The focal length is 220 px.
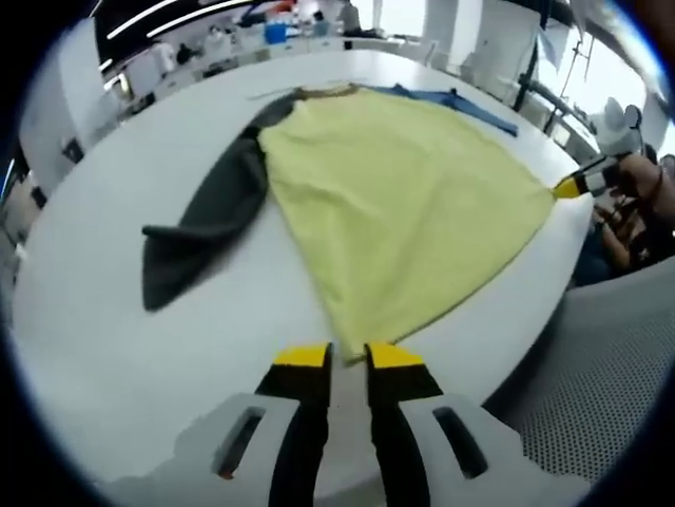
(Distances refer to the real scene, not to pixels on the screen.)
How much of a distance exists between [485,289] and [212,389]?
8.34 inches

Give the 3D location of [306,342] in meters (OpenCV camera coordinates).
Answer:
(-0.025, 0.058, 0.130)

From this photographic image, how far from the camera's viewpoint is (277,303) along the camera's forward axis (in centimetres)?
14.4

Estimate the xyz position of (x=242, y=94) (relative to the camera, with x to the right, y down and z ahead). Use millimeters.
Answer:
(-242, -359, 389)

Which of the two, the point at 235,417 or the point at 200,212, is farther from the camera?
the point at 200,212

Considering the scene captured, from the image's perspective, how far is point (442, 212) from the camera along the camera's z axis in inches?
7.44

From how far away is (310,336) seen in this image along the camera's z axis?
0.133 meters

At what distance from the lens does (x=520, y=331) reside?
13.1cm

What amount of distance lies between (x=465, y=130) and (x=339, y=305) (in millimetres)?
339

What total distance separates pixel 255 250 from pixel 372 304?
0.320 feet

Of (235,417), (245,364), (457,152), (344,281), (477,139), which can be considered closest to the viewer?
(235,417)

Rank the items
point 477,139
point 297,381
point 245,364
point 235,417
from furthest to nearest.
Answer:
point 477,139, point 245,364, point 297,381, point 235,417

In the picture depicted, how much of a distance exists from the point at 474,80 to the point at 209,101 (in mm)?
3766

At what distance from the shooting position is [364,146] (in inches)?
9.37

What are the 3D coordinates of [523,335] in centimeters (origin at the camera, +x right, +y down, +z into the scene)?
(14.3, 7.0, 12.9)

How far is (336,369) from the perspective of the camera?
12.2 cm

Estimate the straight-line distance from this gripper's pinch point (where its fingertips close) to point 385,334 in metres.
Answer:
0.029

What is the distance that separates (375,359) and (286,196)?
0.155m

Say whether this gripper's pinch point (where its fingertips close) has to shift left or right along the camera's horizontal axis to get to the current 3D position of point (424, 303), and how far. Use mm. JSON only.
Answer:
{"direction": "right", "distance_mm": 56}

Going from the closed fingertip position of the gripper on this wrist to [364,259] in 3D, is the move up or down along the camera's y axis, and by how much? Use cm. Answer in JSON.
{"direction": "up", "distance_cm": 4.3}

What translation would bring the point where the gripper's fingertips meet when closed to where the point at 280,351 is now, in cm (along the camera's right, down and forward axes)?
(-3.9, 1.3, 0.2)

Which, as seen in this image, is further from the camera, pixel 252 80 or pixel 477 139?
pixel 252 80

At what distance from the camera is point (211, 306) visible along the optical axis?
13.9 centimetres

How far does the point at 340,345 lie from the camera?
0.427ft

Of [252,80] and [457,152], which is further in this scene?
[252,80]

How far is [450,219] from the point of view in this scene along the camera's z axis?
7.32 inches

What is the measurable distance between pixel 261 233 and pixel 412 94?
411 millimetres
